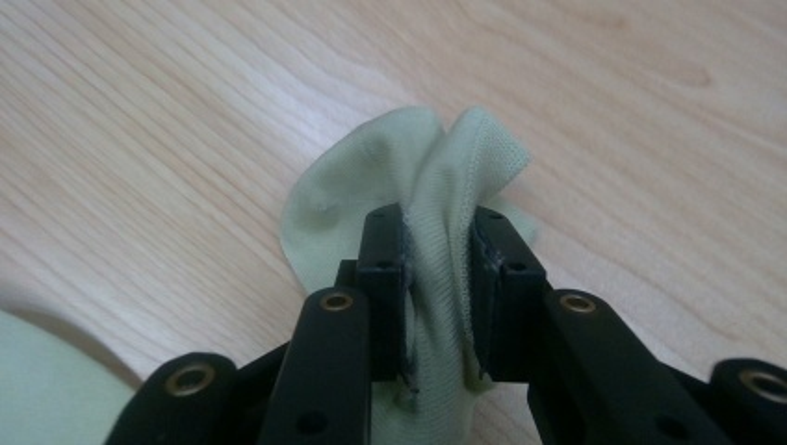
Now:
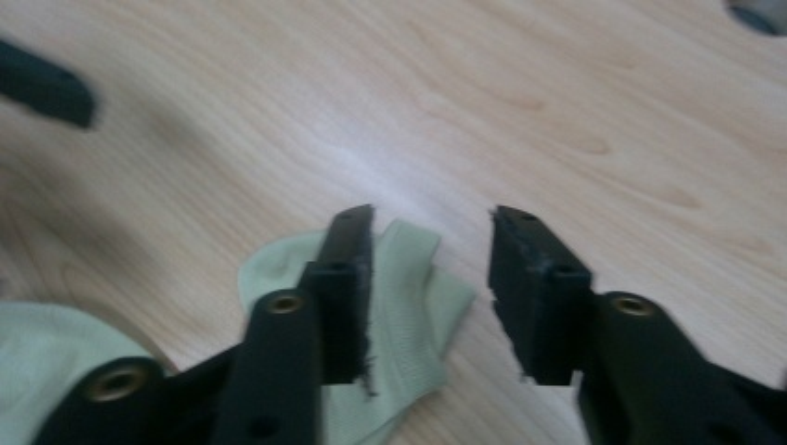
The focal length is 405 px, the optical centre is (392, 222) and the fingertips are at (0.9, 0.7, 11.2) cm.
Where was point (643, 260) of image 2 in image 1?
[767, 220]
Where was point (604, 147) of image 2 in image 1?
[704, 77]
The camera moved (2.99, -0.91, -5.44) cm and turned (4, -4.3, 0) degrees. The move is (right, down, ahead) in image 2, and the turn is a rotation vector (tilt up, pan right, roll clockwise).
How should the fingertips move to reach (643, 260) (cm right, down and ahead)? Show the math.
In image 1: (767, 220)
Lens distortion: small
Corrected for the turn = (767, 220) rotated by (-4, 4.3, 0) degrees = (829, 249)
Shift in x = 829 - 643 = 186 px
Pixels from centre = 829 - 392 = 437 px
Depth = (focal length * move right - pixels from centre * move ahead) / shift = (405 * 2.99 - 437 * (-5.44)) / 186 = (1210.95 - (-2377.28)) / 186 = 3588.23 / 186 = 19.3 cm
Right of the camera = (x - centre x) * depth / focal length = (643 - 392) * 19.3 / 405 = 12.0 cm
Down from the camera = (y - centre y) * depth / focal length = (260 - 222) * 19.3 / 405 = 1.8 cm
From the fingertips = (right, down, depth) - fingertips = (12.0, 1.8, 19.3) - (0.9, 0.7, 11.2) = (11.1, 1.1, 8.1) cm
Between the fingers? no
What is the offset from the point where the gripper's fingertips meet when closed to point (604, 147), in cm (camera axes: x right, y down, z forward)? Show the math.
In image 1: (704, 77)
Lens distortion: small
Corrected for the turn = (704, 77) rotated by (-4, 4.3, 0) degrees = (747, 100)
Shift in x = 747 - 604 = 143 px
Pixels from centre = 747 - 392 = 355 px
Depth = (focal length * move right - pixels from centre * move ahead) / shift = (405 * 2.99 - 355 * (-5.44)) / 143 = (1210.95 - (-1931.2)) / 143 = 3142.15 / 143 = 22.0 cm
Right of the camera = (x - centre x) * depth / focal length = (604 - 392) * 22.0 / 405 = 11.5 cm
Down from the camera = (y - centre y) * depth / focal length = (147 - 222) * 22.0 / 405 = -4.1 cm
From the fingertips = (right, down, depth) - fingertips = (11.5, -4.1, 22.0) - (0.9, 0.7, 11.2) = (10.6, -4.8, 10.8) cm
Between the fingers? no
